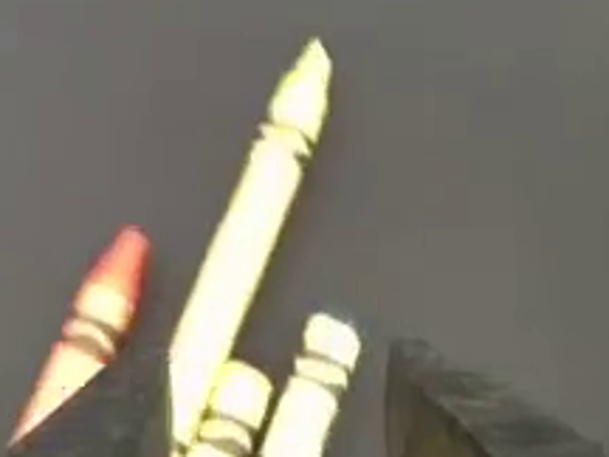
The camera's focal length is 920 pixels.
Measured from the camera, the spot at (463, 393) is 92 mm away.
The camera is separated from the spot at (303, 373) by 152 mm.
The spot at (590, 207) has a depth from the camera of 173 mm.
